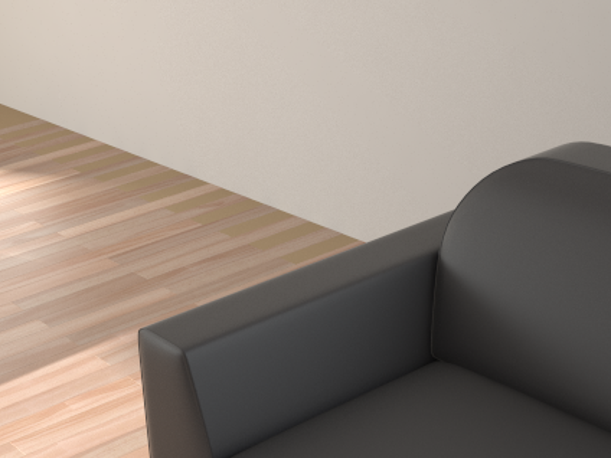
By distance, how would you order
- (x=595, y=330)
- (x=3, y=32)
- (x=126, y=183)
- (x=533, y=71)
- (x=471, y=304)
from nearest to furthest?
(x=595, y=330), (x=471, y=304), (x=533, y=71), (x=126, y=183), (x=3, y=32)

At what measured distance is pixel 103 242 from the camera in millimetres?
4447

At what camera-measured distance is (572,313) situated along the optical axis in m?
2.33

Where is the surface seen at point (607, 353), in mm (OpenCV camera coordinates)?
(512, 211, 2265)

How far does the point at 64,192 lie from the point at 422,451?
119 inches

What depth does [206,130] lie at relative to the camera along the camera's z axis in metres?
4.89

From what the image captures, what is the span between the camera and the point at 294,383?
2364mm

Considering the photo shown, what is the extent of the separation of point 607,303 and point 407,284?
41 cm

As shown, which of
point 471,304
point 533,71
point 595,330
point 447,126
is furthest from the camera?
point 447,126

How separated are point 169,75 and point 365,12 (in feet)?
3.98

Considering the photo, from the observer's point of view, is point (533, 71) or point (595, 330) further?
point (533, 71)

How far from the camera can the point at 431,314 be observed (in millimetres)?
2575

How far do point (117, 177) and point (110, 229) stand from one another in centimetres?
57

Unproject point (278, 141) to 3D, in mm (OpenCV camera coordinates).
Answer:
(-97, -314, 4554)

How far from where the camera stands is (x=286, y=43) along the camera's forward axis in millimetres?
4367

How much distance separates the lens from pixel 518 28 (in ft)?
11.7

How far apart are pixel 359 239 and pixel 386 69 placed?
64 centimetres

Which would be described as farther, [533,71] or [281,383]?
[533,71]

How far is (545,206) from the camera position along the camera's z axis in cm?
243

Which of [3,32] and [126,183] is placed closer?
[126,183]

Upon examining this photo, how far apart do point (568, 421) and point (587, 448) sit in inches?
3.6

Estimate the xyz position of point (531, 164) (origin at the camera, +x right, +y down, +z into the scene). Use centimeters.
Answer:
(43, -13, 251)

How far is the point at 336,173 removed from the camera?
172 inches
